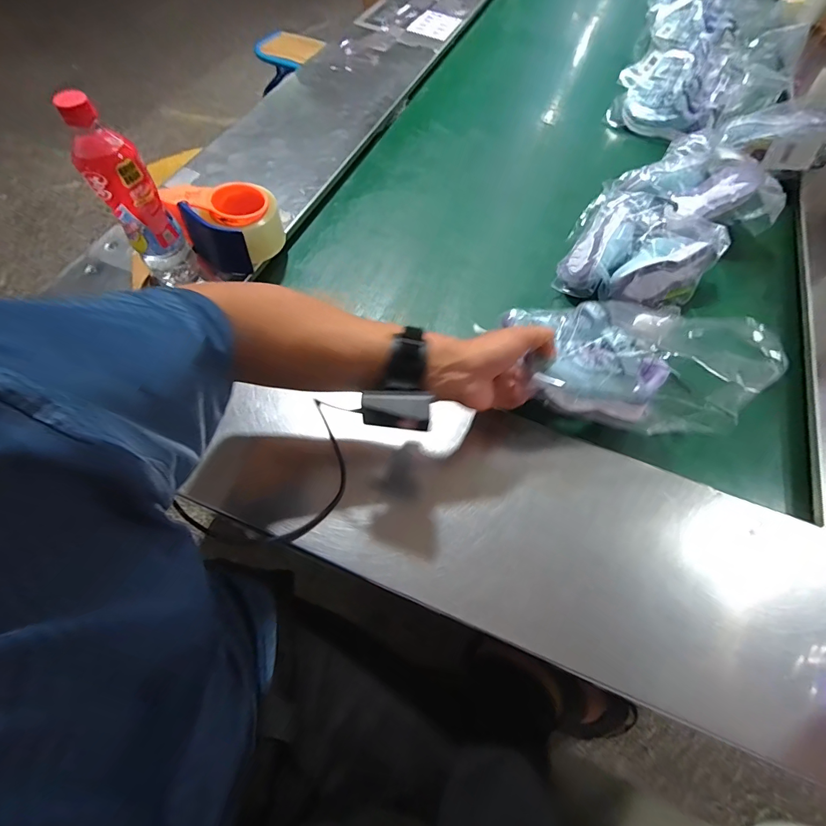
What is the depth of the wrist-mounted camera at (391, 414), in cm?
35.9
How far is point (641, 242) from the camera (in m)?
0.57
